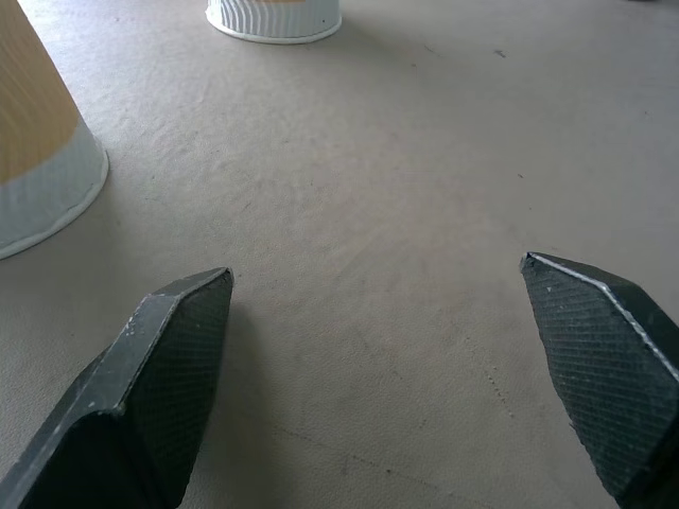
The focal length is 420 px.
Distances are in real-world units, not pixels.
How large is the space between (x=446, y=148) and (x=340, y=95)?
0.177 ft

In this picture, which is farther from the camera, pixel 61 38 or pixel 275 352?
pixel 61 38

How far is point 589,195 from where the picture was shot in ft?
0.474

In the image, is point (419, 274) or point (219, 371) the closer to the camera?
point (219, 371)

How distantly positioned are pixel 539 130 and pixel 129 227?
158mm

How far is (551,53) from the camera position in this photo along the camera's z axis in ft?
0.749

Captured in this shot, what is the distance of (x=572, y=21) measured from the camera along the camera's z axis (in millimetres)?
266

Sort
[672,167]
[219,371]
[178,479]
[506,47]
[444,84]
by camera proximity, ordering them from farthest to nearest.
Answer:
[506,47]
[444,84]
[672,167]
[219,371]
[178,479]

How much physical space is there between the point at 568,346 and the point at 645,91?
19.0cm

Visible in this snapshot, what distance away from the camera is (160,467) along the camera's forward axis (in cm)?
6.4

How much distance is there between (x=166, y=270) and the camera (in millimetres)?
111

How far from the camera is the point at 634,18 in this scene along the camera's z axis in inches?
10.92

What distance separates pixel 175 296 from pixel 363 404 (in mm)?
47

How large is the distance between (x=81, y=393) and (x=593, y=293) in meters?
0.084

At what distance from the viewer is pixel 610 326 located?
0.069 m

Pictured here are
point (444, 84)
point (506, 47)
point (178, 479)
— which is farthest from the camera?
point (506, 47)

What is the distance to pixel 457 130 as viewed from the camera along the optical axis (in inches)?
6.60

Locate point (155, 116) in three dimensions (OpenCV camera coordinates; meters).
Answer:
(-0.071, -0.055, 0.159)

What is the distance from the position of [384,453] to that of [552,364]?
4.1 cm

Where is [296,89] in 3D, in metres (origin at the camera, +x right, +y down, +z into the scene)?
(-0.019, -0.073, 0.180)

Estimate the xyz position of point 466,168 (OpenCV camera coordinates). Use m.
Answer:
(0.046, -0.033, 0.152)

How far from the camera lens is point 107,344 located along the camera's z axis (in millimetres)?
96

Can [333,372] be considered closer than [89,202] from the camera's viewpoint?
Yes
